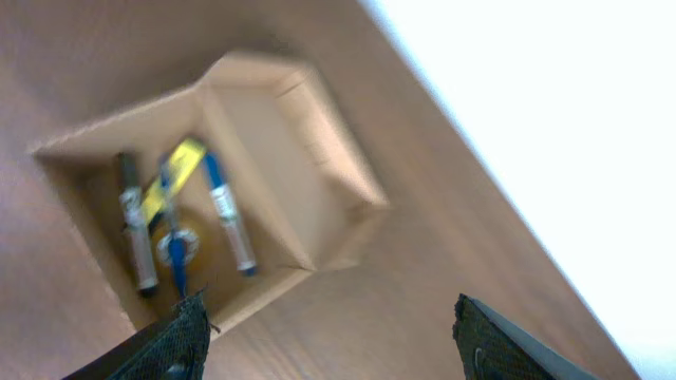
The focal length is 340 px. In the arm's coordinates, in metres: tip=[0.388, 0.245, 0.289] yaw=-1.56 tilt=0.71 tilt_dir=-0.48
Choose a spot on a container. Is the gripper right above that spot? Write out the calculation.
Container: pixel (285, 148)
Spot straight below the gripper: (230, 269)
Gap right in the picture ~ 0.047 m
Gap up in the picture ~ 0.130 m
Picture right, in the arm's axes = (cos(yaw), sin(yaw)) = (cos(-1.56), sin(-1.56)) = (0.011, -1.000)
Picture up, in the arm's axes = (-sin(yaw), cos(yaw)) = (1.000, 0.011)
Move = gap right * picture right + gap up * picture up = 0.047 * (0.011, -1.000) + 0.130 * (1.000, 0.011) = (0.131, -0.046) m
Target = tip + move = (0.388, 0.245) + (0.131, -0.046) = (0.519, 0.199) m
Distance to move = sqrt(0.131**2 + (-0.046)**2) = 0.139 m
Lined up (within 0.02 m)? 0.139 >= 0.02, so no
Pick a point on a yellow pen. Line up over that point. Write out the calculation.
Yellow pen: pixel (175, 181)
Spot straight below the gripper: (230, 269)
Gap right in the picture ~ -0.062 m
Gap up in the picture ~ 0.092 m
Picture right, in the arm's axes = (cos(yaw), sin(yaw)) = (cos(-1.56), sin(-1.56)) = (0.011, -1.000)
Picture up, in the arm's axes = (-sin(yaw), cos(yaw)) = (1.000, 0.011)
Move = gap right * picture right + gap up * picture up = -0.062 * (0.011, -1.000) + 0.092 * (1.000, 0.011) = (0.091, 0.063) m
Target = tip + move = (0.388, 0.245) + (0.091, 0.063) = (0.479, 0.308) m
Distance to move = sqrt(0.091**2 + 0.063**2) = 0.111 m
Lined up before moving (within 0.02 m)? 0.111 >= 0.02, so no
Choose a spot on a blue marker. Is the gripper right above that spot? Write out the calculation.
Blue marker: pixel (227, 215)
Spot straight below the gripper: (230, 269)
Gap right in the picture ~ -0.006 m
Gap up in the picture ~ 0.057 m
Picture right, in the arm's axes = (cos(yaw), sin(yaw)) = (cos(-1.56), sin(-1.56)) = (0.011, -1.000)
Picture up, in the arm's axes = (-sin(yaw), cos(yaw)) = (1.000, 0.011)
Move = gap right * picture right + gap up * picture up = -0.006 * (0.011, -1.000) + 0.057 * (1.000, 0.011) = (0.057, 0.007) m
Target = tip + move = (0.388, 0.245) + (0.057, 0.007) = (0.445, 0.252) m
Distance to move = sqrt(0.057**2 + 0.007**2) = 0.057 m
Lined up (within 0.02 m)? 0.057 >= 0.02, so no
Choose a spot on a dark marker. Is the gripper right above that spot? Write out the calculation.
Dark marker: pixel (134, 228)
Spot straight below the gripper: (230, 269)
Gap right in the picture ~ -0.094 m
Gap up in the picture ~ 0.040 m
Picture right, in the arm's axes = (cos(yaw), sin(yaw)) = (cos(-1.56), sin(-1.56)) = (0.011, -1.000)
Picture up, in the arm's axes = (-sin(yaw), cos(yaw)) = (1.000, 0.011)
Move = gap right * picture right + gap up * picture up = -0.094 * (0.011, -1.000) + 0.040 * (1.000, 0.011) = (0.039, 0.094) m
Target = tip + move = (0.388, 0.245) + (0.039, 0.094) = (0.427, 0.339) m
Distance to move = sqrt(0.039**2 + 0.094**2) = 0.102 m
Lined up (within 0.02 m)? 0.102 >= 0.02, so no
